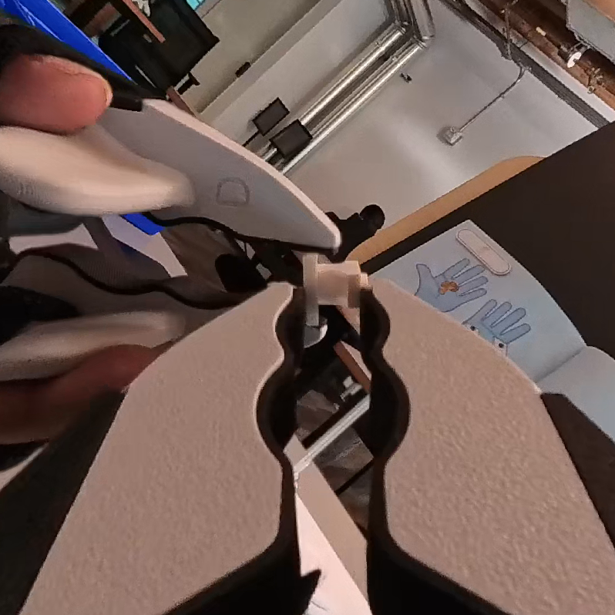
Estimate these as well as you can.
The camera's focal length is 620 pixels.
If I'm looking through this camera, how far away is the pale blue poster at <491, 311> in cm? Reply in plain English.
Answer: Its depth is about 44.1 cm.
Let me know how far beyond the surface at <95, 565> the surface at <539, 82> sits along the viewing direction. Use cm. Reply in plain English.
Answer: 468.6 cm more distance.
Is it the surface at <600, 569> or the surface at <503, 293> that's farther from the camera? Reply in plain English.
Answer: The surface at <503, 293> is the farther one.
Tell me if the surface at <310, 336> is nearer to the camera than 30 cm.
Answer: yes
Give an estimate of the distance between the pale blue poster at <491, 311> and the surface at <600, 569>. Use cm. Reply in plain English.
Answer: They're about 38.8 cm apart.
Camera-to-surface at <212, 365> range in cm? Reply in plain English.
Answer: Around 10.1 cm.
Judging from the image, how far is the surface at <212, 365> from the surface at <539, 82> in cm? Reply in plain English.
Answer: Somewhere around 528.0 cm.
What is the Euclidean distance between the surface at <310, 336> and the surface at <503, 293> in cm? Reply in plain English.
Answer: Straight line: 33.2 cm.
